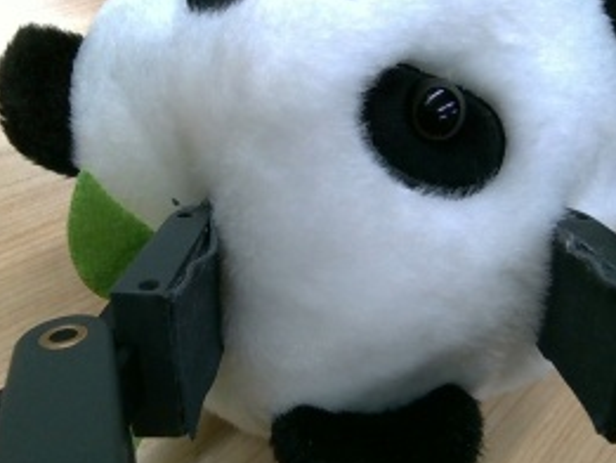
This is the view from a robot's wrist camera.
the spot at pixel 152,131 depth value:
3.6 inches
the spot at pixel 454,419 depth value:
3.1 inches
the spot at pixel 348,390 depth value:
3.1 inches
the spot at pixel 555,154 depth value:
3.0 inches
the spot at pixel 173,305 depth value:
2.6 inches
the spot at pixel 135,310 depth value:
2.6 inches
